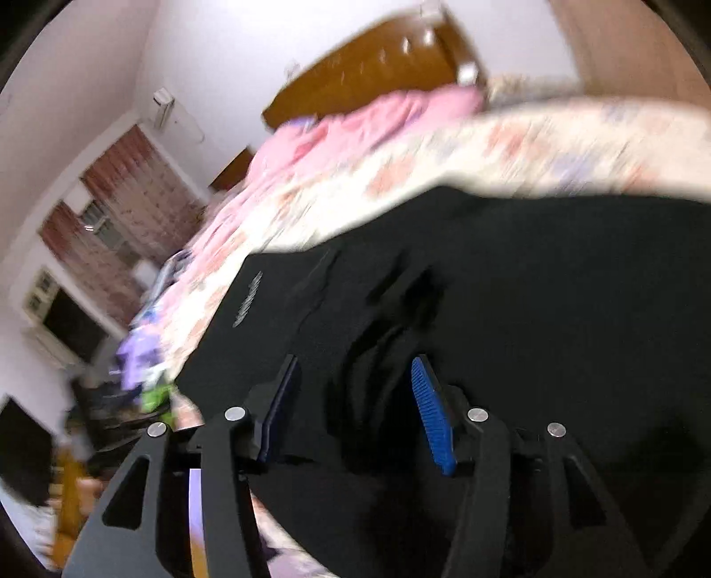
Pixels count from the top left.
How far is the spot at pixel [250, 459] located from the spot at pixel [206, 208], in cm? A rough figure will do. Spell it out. four hundred sixty-three centimetres
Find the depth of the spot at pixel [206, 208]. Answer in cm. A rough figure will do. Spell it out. three hundred seventy-seven centimetres
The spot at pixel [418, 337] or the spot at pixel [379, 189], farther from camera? the spot at pixel [379, 189]
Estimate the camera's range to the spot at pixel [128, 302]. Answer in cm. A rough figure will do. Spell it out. three hundred six centimetres
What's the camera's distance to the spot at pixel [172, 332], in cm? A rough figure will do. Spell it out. fifty centimetres
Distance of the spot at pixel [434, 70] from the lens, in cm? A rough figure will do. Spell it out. one hundred twelve centimetres
